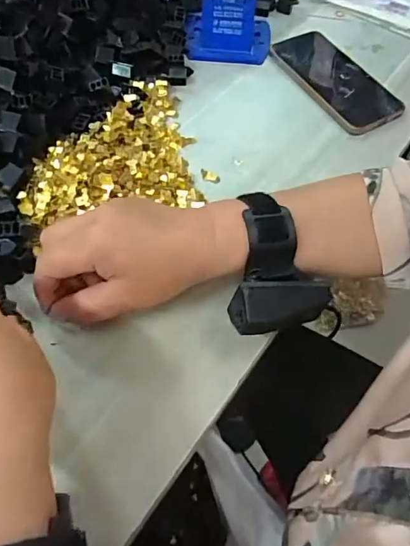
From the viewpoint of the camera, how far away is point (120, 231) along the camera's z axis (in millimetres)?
303

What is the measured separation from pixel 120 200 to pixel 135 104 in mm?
159

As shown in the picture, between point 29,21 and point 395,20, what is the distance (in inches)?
17.20

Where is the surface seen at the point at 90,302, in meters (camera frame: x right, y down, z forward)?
(-0.075, 0.017, 0.314)

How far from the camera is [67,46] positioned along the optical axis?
1.379 feet

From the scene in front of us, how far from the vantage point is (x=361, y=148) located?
433mm

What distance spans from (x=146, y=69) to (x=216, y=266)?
264 millimetres

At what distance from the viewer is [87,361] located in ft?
1.086

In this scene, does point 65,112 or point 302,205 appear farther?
point 65,112

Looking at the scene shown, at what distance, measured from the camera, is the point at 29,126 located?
1.312 ft

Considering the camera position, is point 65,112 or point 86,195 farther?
point 65,112

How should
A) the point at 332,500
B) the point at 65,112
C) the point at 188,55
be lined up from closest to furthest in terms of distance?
1. the point at 332,500
2. the point at 65,112
3. the point at 188,55

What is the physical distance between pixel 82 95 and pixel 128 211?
0.176 m

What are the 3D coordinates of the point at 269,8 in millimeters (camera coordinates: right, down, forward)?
(81, -334, 534)

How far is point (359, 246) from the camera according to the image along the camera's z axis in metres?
0.331

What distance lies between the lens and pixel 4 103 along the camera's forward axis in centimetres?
39.3

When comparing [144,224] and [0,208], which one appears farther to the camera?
[0,208]

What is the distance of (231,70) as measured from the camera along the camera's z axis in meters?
0.491

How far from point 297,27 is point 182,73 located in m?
0.170

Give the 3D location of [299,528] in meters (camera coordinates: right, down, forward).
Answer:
(0.060, 0.158, 0.309)

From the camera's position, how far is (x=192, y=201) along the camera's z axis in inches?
15.64

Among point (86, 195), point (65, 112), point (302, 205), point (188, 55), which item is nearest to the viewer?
point (302, 205)

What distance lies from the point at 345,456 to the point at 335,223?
155 millimetres
